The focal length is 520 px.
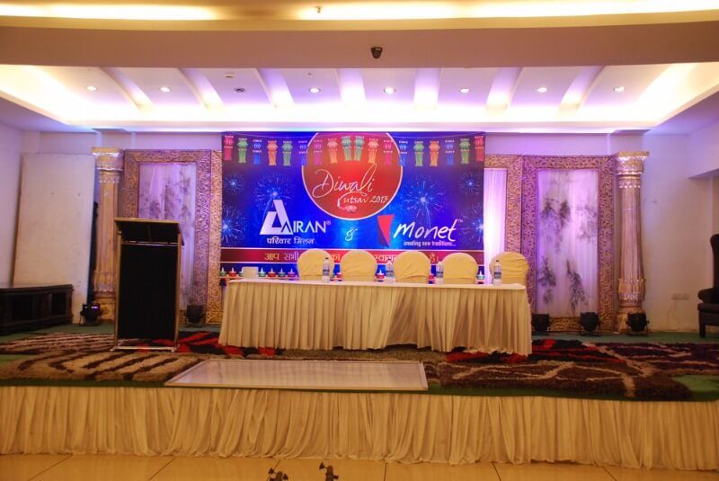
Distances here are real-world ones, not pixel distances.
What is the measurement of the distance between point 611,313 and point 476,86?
13.0 ft

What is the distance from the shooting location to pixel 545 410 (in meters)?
3.37

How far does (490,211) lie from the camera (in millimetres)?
8086

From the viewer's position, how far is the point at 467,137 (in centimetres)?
802

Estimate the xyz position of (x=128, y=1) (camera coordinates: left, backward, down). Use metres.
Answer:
(2.06, -4.65, -2.13)

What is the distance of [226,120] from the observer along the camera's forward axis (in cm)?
805

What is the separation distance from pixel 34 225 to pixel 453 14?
283 inches

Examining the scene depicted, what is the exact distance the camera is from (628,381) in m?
3.48

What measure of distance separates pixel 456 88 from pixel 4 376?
6032mm

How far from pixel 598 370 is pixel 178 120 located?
681 centimetres

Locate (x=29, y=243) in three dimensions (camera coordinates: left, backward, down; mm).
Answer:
(5201, -8234, 42)

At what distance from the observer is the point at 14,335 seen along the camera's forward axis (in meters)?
6.45

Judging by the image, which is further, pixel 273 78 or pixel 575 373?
pixel 273 78

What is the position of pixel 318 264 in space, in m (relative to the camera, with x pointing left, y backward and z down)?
(0.49, -6.27, 0.29)

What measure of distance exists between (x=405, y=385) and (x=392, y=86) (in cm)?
497

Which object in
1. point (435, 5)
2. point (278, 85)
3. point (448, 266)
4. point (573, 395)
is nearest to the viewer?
point (573, 395)

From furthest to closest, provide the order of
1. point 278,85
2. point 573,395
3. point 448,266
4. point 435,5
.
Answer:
1. point 278,85
2. point 448,266
3. point 435,5
4. point 573,395

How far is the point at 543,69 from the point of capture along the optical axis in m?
6.56

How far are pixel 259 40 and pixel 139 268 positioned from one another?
7.78 ft

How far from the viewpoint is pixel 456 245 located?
26.2 feet

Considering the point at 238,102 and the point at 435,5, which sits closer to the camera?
the point at 435,5

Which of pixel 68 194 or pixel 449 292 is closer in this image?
pixel 449 292

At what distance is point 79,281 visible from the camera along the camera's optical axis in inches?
320
